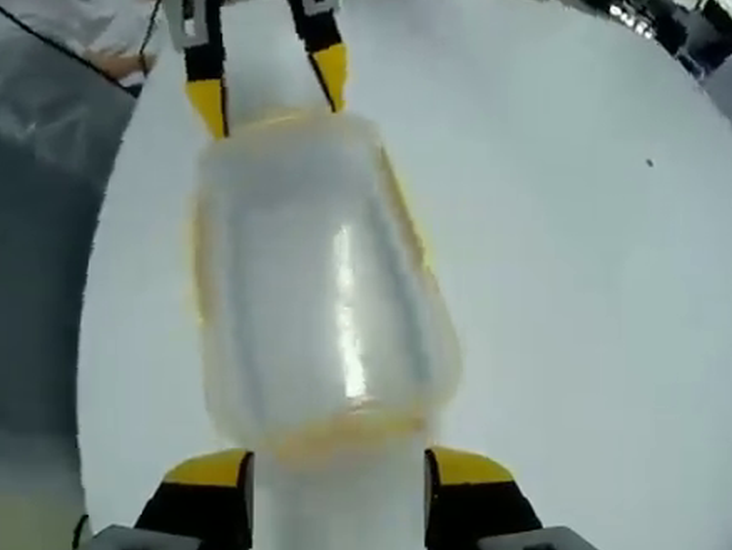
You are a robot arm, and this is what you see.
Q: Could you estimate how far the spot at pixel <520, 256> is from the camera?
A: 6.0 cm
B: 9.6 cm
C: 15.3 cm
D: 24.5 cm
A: D: 24.5 cm
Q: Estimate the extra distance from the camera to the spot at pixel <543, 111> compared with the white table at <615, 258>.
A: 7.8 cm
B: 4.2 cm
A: A: 7.8 cm
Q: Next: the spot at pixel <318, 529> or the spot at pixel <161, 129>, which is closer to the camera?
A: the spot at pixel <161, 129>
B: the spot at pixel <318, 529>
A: B: the spot at pixel <318, 529>
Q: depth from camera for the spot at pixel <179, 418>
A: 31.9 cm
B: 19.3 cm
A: B: 19.3 cm
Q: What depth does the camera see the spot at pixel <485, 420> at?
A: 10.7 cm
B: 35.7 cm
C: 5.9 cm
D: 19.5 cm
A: D: 19.5 cm
